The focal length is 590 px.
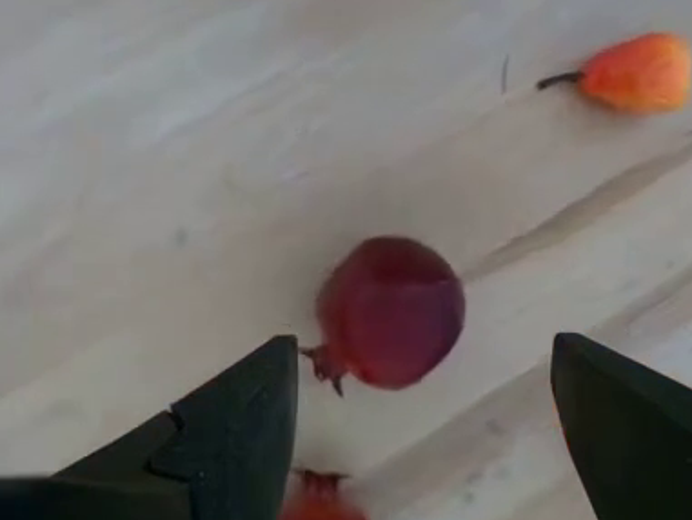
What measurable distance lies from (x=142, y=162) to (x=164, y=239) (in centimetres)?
2.6

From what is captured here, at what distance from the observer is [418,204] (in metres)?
0.21

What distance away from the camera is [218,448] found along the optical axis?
0.07 m

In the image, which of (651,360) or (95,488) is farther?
(651,360)

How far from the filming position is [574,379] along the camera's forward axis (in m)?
0.09

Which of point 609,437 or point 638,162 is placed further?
point 638,162

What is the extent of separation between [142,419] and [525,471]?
0.15 meters

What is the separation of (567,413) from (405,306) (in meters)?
0.08

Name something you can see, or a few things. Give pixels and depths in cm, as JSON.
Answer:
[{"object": "red fruit", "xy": [393, 313], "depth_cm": 17.7}]

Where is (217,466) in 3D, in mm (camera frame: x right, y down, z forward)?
(-14, 23, 67)

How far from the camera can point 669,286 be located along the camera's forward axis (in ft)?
0.76

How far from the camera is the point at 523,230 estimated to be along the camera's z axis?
0.22 meters

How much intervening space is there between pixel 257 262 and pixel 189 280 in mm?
24

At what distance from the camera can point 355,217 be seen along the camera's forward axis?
21.0cm

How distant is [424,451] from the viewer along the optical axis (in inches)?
8.77

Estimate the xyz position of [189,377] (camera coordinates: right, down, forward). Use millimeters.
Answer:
(-54, 41, 207)

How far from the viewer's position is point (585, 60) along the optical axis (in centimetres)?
21.8

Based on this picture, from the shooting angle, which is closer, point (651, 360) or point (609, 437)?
point (609, 437)
